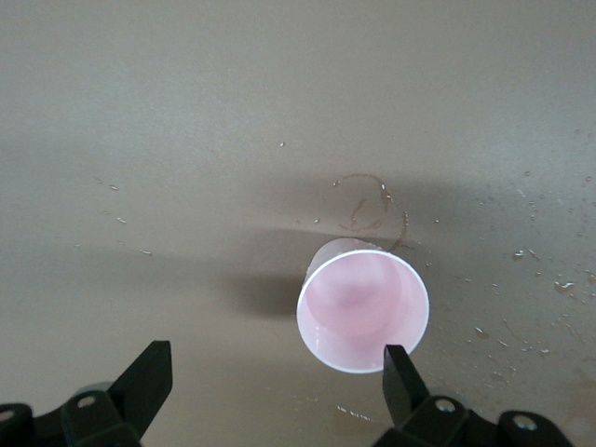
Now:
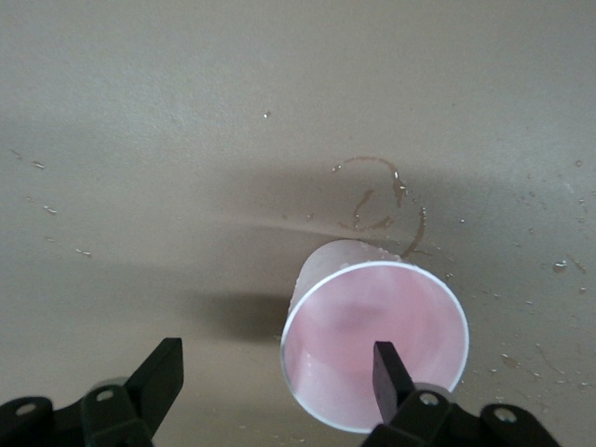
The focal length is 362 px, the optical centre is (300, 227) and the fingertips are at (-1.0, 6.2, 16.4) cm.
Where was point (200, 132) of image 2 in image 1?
[233, 159]
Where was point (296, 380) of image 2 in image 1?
[307, 337]
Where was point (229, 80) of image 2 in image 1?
[253, 120]
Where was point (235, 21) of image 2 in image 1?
[257, 77]
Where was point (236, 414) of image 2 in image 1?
[260, 374]
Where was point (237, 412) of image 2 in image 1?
[261, 370]
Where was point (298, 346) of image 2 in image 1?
[308, 315]
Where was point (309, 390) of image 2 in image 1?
[318, 344]
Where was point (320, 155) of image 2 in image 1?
[324, 173]
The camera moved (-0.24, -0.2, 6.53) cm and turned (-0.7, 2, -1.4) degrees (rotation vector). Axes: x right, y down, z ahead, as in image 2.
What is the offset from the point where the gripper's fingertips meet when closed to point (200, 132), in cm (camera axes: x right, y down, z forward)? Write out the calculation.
In image 1: (233, 159)
Lens distortion: small
Without the rotation = (233, 159) rotated by (0.7, -2, 1.4) degrees = (221, 152)
Parallax in x = 221 - 200 = 21 px
Pixels from centre = 221 - 300 = -79 px
Depth = (focal length · move right - pixels from centre · move ahead) / parallax = (362 · (-0.24) - (-79) · 6.53) / 21 = (-86.88 - (-515.87)) / 21 = 428.99 / 21 = 20.4 cm
Right of the camera = (x - centre x) · depth / focal length = (200 - 300) · 20.4 / 362 = -5.6 cm
Down from the camera = (y - centre y) · depth / focal length = (132 - 227) · 20.4 / 362 = -5.4 cm
From the fingertips = (right, down, depth) - fingertips = (-5.6, -5.4, 20.4) - (-1.0, 6.2, 16.4) = (-4.6, -11.6, 4.0) cm
Between the fingers? no
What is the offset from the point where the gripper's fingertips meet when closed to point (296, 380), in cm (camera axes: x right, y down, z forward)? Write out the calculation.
In image 1: (307, 337)
Lens distortion: small
Without the rotation = (307, 337) rotated by (0.7, -2, 1.4) degrees = (292, 332)
Parallax in y = 332 - 380 = -48 px
Pixels from centre = 332 - 227 = 105 px
Depth = (focal length · move down - pixels from centre · move ahead) / parallax = (362 · (-0.2) - 105 · 6.53) / (-48) = (-72.4 - 685.65) / (-48) = -758.05 / (-48) = 15.8 cm
Right of the camera = (x - centre x) · depth / focal length = (296 - 300) · 15.8 / 362 = -0.2 cm
Down from the camera = (y - centre y) · depth / focal length = (380 - 227) · 15.8 / 362 = 6.7 cm
From the fingertips = (right, down, depth) - fingertips = (-0.2, 6.7, 15.8) - (-1.0, 6.2, 16.4) = (0.8, 0.5, -0.6) cm
Between the fingers? yes
